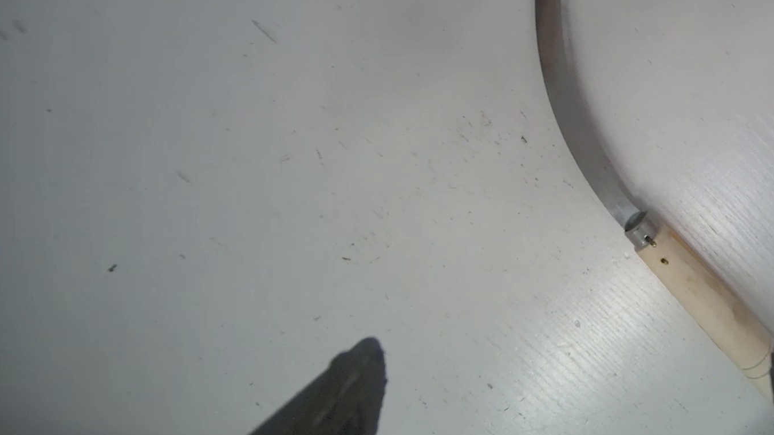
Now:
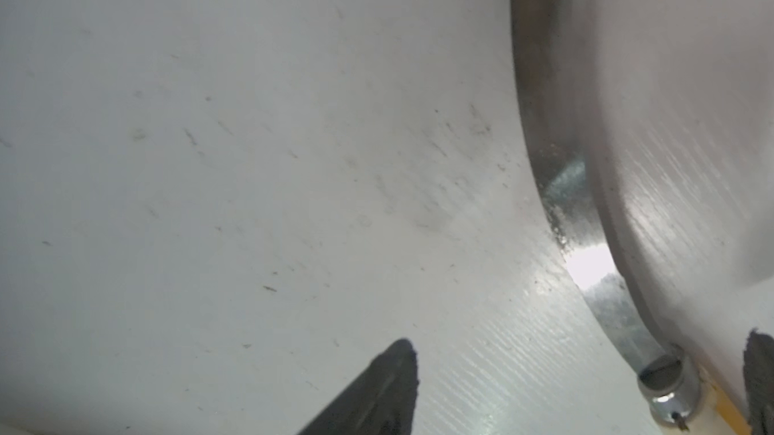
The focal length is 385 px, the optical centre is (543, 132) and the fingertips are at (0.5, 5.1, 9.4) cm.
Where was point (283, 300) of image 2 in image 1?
[354, 266]
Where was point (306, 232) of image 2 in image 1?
[377, 207]
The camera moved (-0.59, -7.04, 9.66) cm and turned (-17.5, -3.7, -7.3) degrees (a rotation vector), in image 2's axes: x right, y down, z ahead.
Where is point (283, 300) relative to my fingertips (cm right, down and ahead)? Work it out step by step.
Match in image 1: (354, 266)
Lens distortion: small
Without the rotation = (354, 266) rotated by (17.5, 3.7, 7.3) degrees = (385, 120)
Disparity in y = 120 − 300 = -180 px
Pixels from centre = 120 − 132 = -12 px
Depth = (focal length × move down − pixels from centre × move ahead) ÷ disparity = (385 × (-7.04) − (-12) × 9.66) ÷ (-180) = (-2710.4 − (-115.92)) ÷ (-180) = -2594.48 ÷ (-180) = 14.4 cm
Right of the camera ≈ -9.8 cm
Down from the camera ≈ 5.9 cm
Offset = (right, down, depth) − fingertips = (-9.8, 5.9, 14.4) − (0.5, 5.1, 9.4) = (-10.3, 0.8, 5.0) cm
Between the fingers? no
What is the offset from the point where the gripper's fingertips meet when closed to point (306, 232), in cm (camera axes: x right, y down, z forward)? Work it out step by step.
Match in image 1: (377, 207)
Lens distortion: small
Without the rotation = (377, 207) rotated by (17.5, 3.7, 7.3) degrees = (406, 69)
Disparity in y = 69 − 232 = -163 px
Pixels from centre = 69 − 132 = -63 px
Depth = (focal length × move down − pixels from centre × move ahead) ÷ disparity = (385 × (-7.04) − (-63) × 9.66) ÷ (-163) = (-2710.4 − (-608.58)) ÷ (-163) = -2101.82 ÷ (-163) = 12.9 cm
Right of the camera ≈ -8.0 cm
Down from the camera ≈ 3.1 cm
Offset = (right, down, depth) − fingertips = (-8.0, 3.1, 12.9) − (0.5, 5.1, 9.4) = (-8.5, -2.0, 3.5) cm
Between the fingers? no
